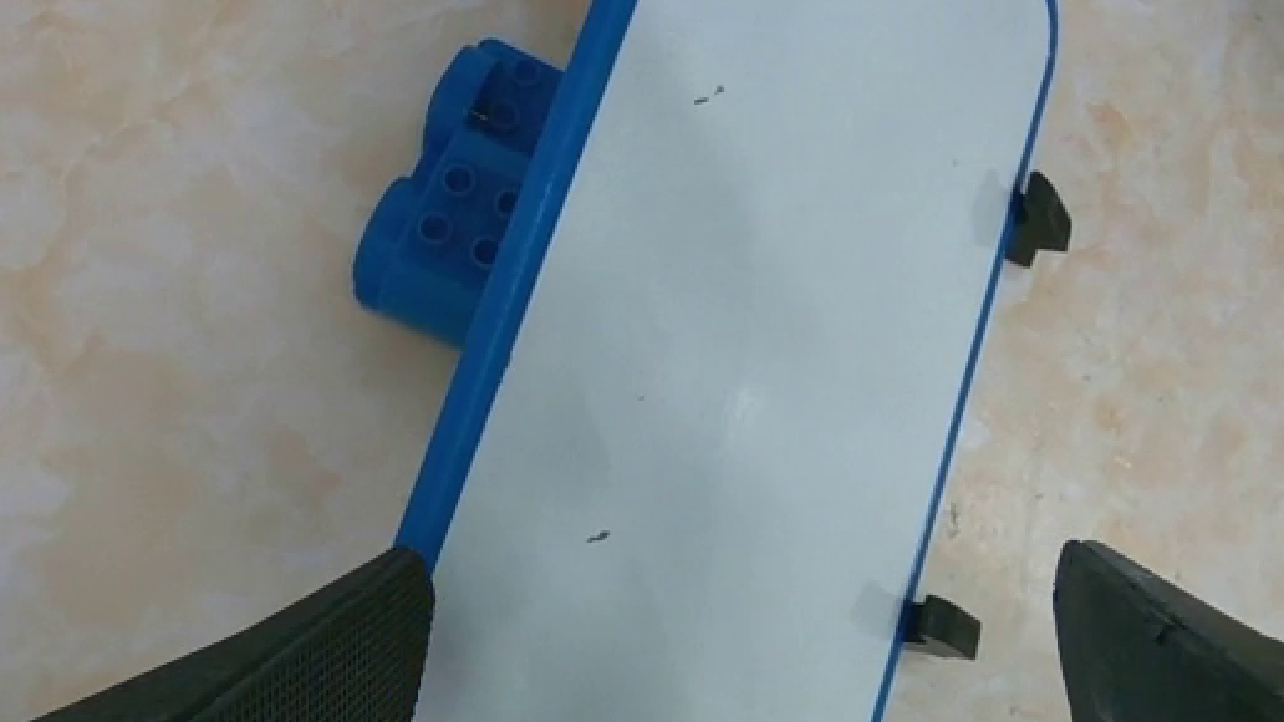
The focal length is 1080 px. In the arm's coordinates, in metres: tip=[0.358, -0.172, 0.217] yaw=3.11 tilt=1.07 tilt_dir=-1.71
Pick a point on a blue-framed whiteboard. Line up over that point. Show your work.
Blue-framed whiteboard: pixel (668, 519)
Where the gripper would land: (677, 592)
Error right in the image: about -0.003 m
Error up in the image: about 0.014 m
Image right, in the arm's axes = (cos(yaw), sin(yaw)) = (cos(3.11), sin(3.11)) = (-1.000, 0.032)
Image up, in the arm's axes = (-sin(yaw), cos(yaw)) = (-0.032, -1.000)
Move = error right * image right + error up * image up = -0.003 * (-1.000, 0.032) + 0.014 * (-0.032, -1.000) = (0.003, -0.014) m
Target = tip + move = (0.358, -0.172) + (0.003, -0.014) = (0.361, -0.186) m
Length of the move = sqrt(0.003^2 + (-0.014)^2) = 0.014 m
Lined up already (within 0.02 m)? 0.014 < 0.02, so yes
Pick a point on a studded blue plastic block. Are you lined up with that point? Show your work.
Studded blue plastic block: pixel (434, 230)
Where the gripper would land: (677, 592)
Error right in the image: about -0.060 m
Error up in the image: about 0.106 m
Image right, in the arm's axes = (cos(yaw), sin(yaw)) = (cos(3.11), sin(3.11)) = (-1.000, 0.032)
Image up, in the arm's axes = (-sin(yaw), cos(yaw)) = (-0.032, -1.000)
Move = error right * image right + error up * image up = -0.060 * (-1.000, 0.032) + 0.106 * (-0.032, -1.000) = (0.057, -0.108) m
Target = tip + move = (0.358, -0.172) + (0.057, -0.108) = (0.415, -0.280) m
Length of the move = sqrt(0.057^2 + (-0.108)^2) = 0.122 m
Lined up (within 0.02 m)? 0.122 >= 0.02, so no
